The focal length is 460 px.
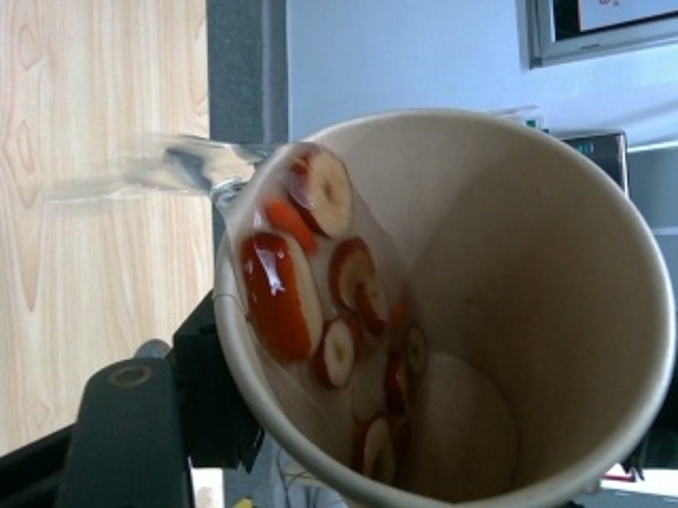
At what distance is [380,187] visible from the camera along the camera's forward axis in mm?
106

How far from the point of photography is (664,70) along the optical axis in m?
1.207

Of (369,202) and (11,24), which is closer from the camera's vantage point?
(369,202)

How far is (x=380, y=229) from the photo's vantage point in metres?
0.113

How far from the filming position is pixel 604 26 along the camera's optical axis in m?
1.251

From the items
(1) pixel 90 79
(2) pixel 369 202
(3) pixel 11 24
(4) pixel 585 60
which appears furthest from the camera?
(4) pixel 585 60

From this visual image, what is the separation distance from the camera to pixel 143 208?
43.2 cm

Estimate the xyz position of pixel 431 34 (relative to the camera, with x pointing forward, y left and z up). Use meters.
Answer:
(1.455, -0.299, 0.706)

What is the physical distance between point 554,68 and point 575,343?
1477mm

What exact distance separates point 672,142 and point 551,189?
2.105m

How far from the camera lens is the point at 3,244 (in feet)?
1.076

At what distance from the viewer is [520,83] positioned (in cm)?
135.2

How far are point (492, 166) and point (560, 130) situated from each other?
5.524ft

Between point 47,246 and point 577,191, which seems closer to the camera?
point 577,191

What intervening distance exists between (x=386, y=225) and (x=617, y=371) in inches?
2.40

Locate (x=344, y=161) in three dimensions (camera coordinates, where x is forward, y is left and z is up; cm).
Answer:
(9.6, -0.1, 1.9)

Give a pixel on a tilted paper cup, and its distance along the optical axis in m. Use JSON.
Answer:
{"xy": [441, 307], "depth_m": 0.136}

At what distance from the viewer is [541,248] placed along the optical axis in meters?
0.097
